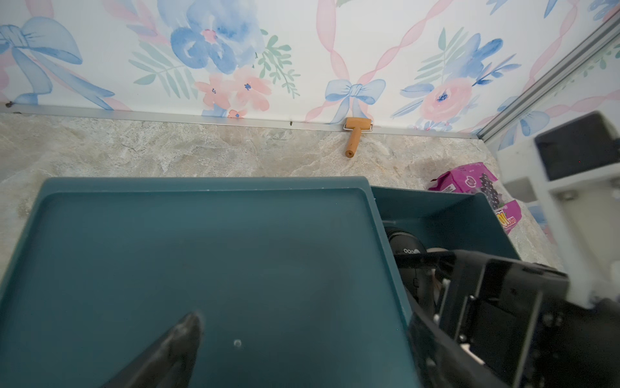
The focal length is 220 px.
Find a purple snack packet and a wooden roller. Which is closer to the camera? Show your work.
Purple snack packet: at (470, 178), depth ≈ 45.8 cm
Wooden roller: at (356, 124), depth ≈ 53.0 cm
Compare the depths: 45.8 < 53.0
Answer: purple snack packet
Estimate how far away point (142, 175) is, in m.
0.36
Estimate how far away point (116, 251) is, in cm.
11.0
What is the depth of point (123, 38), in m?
0.34
